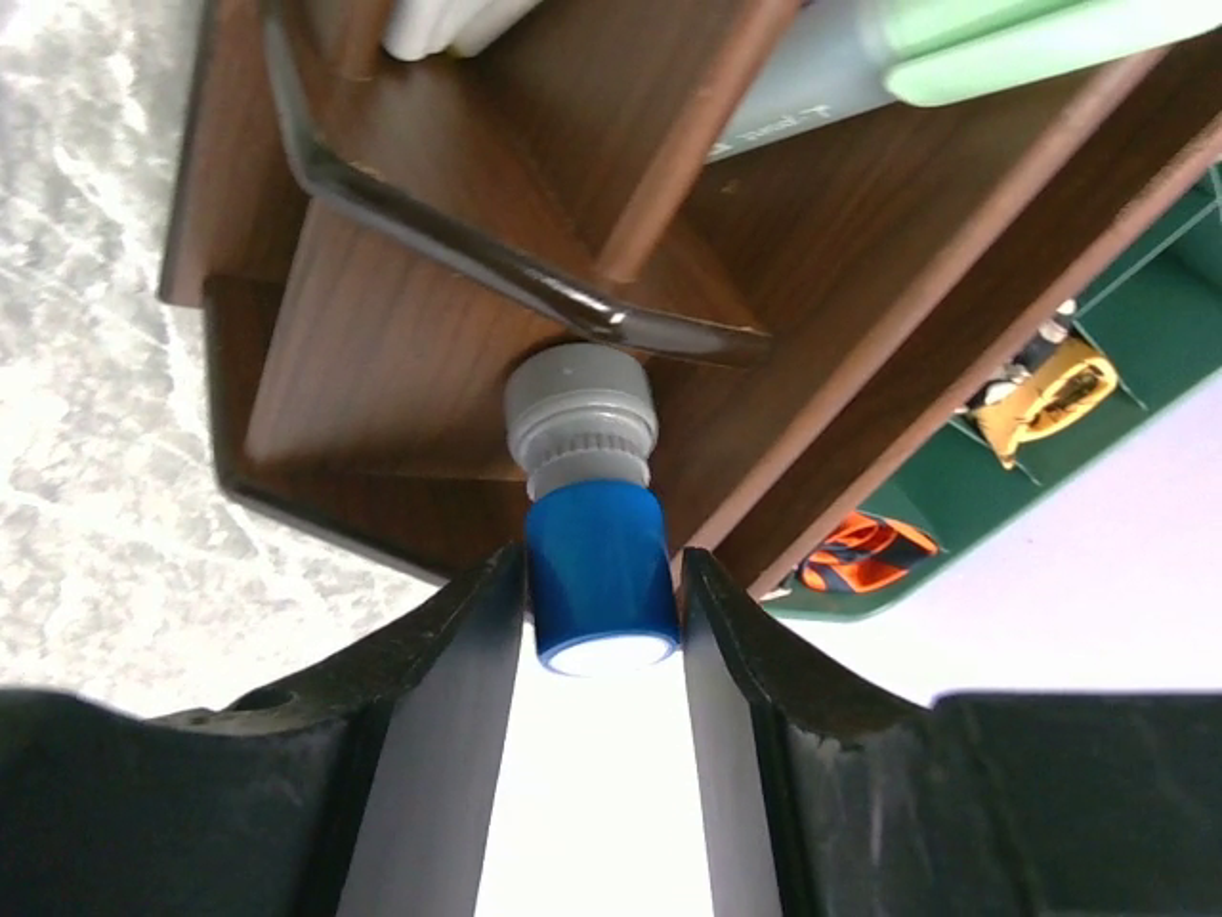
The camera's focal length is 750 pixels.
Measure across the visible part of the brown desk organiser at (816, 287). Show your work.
Real span ~ 20.7 cm
Edge pixels: (168, 260), (1046, 313)
Span in pixels = sqrt((1046 - 168)**2 + (313 - 260)**2) = 880 px
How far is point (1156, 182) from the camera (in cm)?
12.9
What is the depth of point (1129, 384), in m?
0.366
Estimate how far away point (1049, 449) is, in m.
0.383
